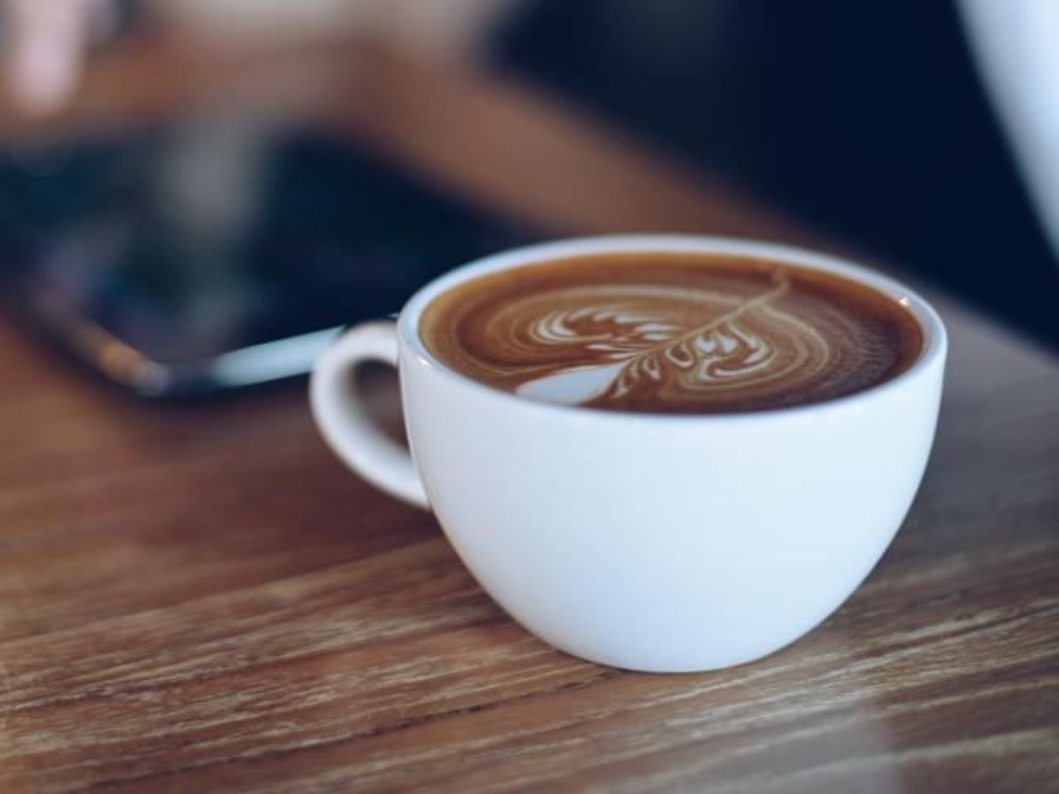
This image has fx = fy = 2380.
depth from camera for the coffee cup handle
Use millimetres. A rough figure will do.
It's 481 mm away.

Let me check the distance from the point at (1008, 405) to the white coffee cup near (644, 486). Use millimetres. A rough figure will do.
Looks like 157 mm.

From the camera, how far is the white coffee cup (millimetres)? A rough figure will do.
Its depth is about 405 mm.

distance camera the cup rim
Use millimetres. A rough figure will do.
I'd say 480 mm.

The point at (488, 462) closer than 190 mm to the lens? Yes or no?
No.

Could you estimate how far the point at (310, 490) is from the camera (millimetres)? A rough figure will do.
514 mm.

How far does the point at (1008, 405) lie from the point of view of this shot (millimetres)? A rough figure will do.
It's roughly 526 mm from the lens.

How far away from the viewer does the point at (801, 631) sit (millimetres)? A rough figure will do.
Estimated at 430 mm.

